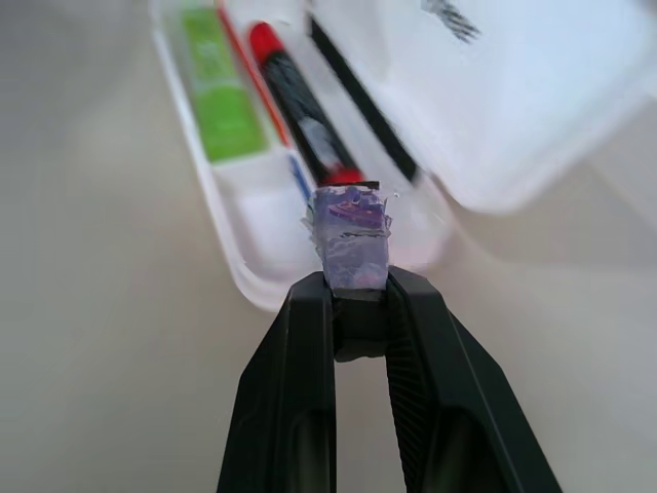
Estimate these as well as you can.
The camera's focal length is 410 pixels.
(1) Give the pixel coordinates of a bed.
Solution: No bed visible
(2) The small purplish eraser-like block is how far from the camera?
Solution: 4 inches
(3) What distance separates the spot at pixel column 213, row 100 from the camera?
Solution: 8 inches
